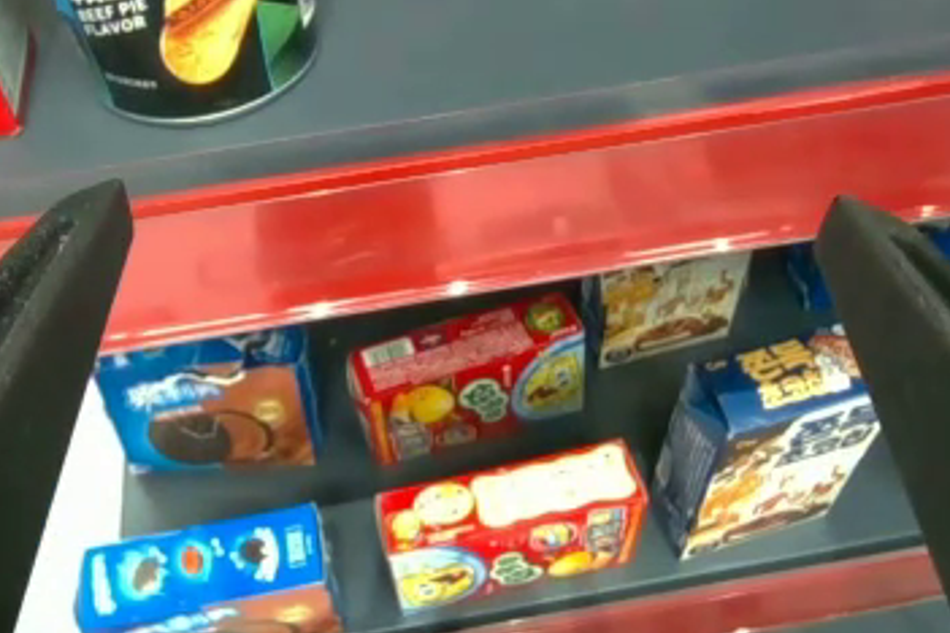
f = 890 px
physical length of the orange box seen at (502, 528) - 144 mm.
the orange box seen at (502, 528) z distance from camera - 477 mm.
